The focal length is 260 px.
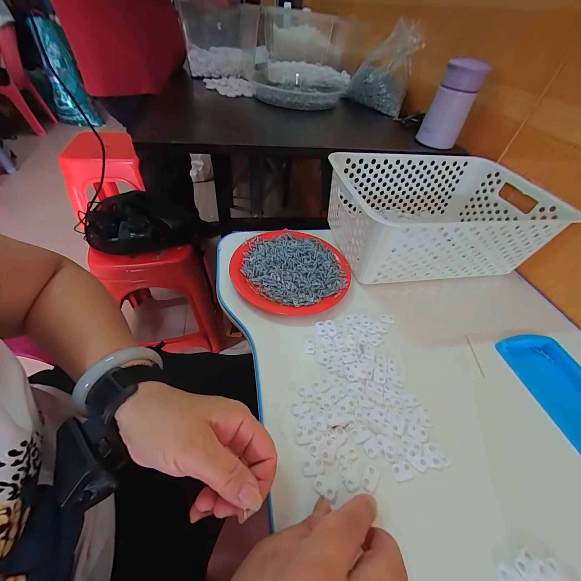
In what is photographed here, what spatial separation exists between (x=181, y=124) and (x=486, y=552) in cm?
90.0

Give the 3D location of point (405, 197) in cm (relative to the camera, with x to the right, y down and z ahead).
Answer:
(21.4, -17.2, 48.3)

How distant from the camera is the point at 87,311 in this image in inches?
10.05

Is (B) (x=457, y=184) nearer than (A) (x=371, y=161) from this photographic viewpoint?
No

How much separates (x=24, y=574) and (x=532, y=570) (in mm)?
351

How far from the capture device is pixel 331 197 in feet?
1.398

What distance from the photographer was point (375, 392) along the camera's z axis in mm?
267

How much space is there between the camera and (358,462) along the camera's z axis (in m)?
0.226

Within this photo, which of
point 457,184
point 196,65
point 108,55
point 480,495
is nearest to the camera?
point 480,495

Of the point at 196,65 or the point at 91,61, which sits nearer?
the point at 91,61

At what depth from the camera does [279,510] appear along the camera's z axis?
201mm

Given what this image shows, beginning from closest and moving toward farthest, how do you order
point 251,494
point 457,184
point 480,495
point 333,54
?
point 251,494 < point 480,495 < point 457,184 < point 333,54

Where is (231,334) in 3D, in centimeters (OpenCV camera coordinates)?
(-23.3, 17.6, 103.1)

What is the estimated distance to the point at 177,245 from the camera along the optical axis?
27.10 inches

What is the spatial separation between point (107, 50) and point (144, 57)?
0.296 ft

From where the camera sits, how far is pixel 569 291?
0.368 m

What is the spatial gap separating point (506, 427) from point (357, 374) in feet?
0.502

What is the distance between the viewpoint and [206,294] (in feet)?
2.524

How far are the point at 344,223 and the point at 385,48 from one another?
1.619 ft

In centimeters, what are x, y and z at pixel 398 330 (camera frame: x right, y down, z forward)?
(13.6, 5.0, 32.5)

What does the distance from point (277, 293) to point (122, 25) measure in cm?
65.2

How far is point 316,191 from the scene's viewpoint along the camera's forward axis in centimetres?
188.3
